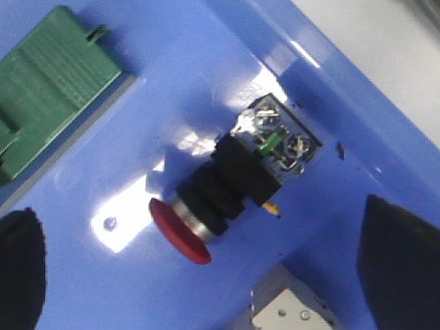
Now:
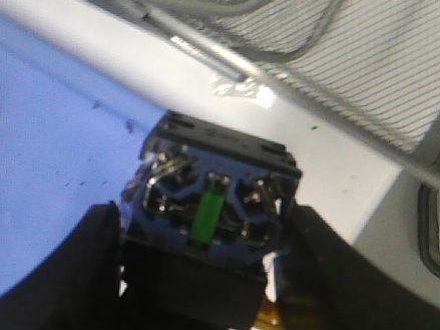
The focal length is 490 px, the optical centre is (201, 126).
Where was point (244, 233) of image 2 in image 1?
moved
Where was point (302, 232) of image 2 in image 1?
on the gripper
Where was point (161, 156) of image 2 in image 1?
moved
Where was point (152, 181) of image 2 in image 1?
moved
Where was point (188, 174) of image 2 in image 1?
moved
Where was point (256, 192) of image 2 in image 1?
moved
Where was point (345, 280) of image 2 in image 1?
on the gripper
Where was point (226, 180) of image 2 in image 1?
moved
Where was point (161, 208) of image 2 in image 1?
moved
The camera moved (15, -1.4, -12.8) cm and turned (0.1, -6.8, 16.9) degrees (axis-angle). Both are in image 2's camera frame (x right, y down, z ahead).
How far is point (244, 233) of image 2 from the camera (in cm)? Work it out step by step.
In image 1: it moved, so can't triangulate
Depth ≈ 11.0 cm
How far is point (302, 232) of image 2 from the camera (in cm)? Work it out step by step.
In image 1: it moves with the camera, so can't triangulate
Depth ≈ 10.4 cm
